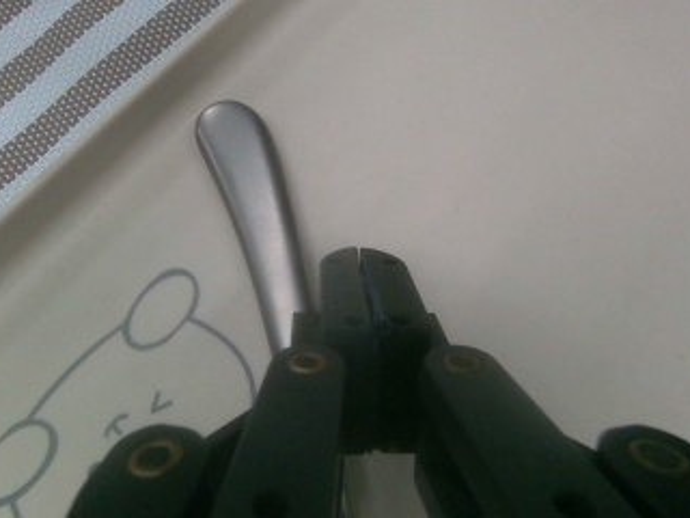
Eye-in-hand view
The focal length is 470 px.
Query: How far is the surface at (430,350) from the surface at (242,337) (centimetres)? Number only.
Result: 5.5
Query: Can you estimate how far the cutlery handle at pixel (253,206) is from the surface at (654,130) (centimetres)? Number only.
Result: 11.0
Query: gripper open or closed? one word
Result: closed
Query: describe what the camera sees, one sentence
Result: A dark gripper is in front of a silver utensil handle on a cream surface with a grey line drawing of an animal face, and a striped woven material is in the top left corner.
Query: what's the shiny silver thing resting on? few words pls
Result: a cream-colored surface
Query: what is distance of the cutlery handle at pixel (253,206) to the camera
I need it in centimetres. Number only.
Result: 11.7
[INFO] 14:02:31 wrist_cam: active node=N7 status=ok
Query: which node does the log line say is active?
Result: The active node is N7.
